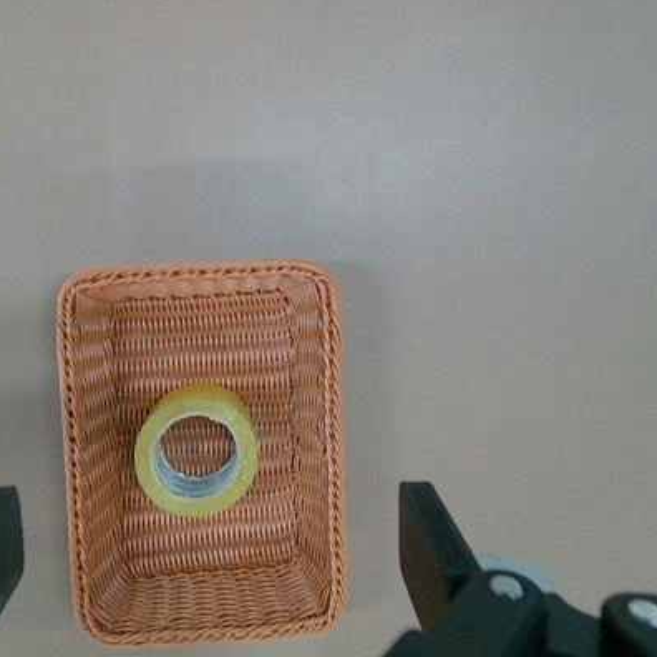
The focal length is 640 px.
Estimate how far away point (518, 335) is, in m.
0.622
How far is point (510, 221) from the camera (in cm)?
61.5
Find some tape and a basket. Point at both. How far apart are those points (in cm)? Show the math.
Tape: at (184, 495), depth: about 58.7 cm
Basket: at (246, 573), depth: about 62.5 cm
Difference across the image: about 10.6 cm
Depth difference = 62.5 - 58.7 = 3.8 cm
Distance = sqrt(difference across the image^2 + depth difference^2) = sqrt(10.6^2 + 3.8^2) = 11.3 cm
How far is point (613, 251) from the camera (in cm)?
61.8
